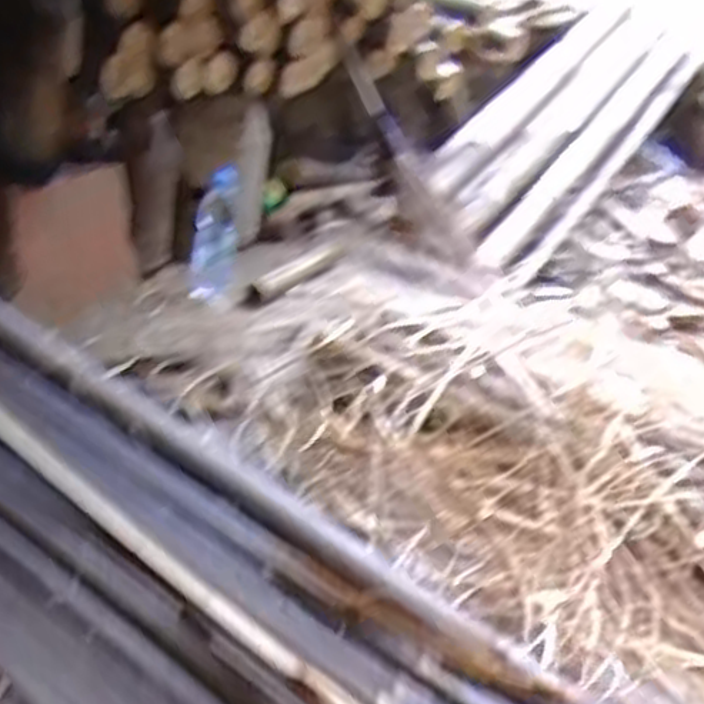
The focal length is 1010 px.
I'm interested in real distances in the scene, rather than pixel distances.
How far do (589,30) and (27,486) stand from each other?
7.748ft

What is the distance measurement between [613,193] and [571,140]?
0.716 ft

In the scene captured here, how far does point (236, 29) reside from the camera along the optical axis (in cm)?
160.2

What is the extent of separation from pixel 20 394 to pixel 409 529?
0.575 metres

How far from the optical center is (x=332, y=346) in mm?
1533

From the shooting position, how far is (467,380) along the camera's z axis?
1.449m

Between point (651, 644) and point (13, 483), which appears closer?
point (13, 483)

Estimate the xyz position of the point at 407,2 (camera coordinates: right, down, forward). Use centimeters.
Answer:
(10.6, -69.0, 198.8)

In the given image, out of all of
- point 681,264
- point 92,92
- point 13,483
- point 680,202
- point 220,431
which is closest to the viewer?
point 13,483

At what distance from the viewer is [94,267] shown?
1.594m

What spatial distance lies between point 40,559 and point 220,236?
111.8 centimetres

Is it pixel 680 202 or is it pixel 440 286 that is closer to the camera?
pixel 440 286

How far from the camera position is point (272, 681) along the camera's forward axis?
1.877 ft

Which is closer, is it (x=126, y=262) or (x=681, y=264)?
(x=126, y=262)

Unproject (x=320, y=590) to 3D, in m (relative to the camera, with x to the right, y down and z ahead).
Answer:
(-0.021, 0.153, 0.650)

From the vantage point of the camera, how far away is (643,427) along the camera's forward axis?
1410 mm

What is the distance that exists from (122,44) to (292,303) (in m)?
0.533

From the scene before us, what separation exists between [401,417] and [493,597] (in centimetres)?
31.1

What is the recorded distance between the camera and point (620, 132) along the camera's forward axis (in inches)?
97.39

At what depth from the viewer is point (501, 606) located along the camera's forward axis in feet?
3.710

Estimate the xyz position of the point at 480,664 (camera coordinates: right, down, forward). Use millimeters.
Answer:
(78, 193, 636)

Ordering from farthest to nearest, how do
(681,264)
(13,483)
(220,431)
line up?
(681,264) > (220,431) > (13,483)

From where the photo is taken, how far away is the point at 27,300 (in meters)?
1.477
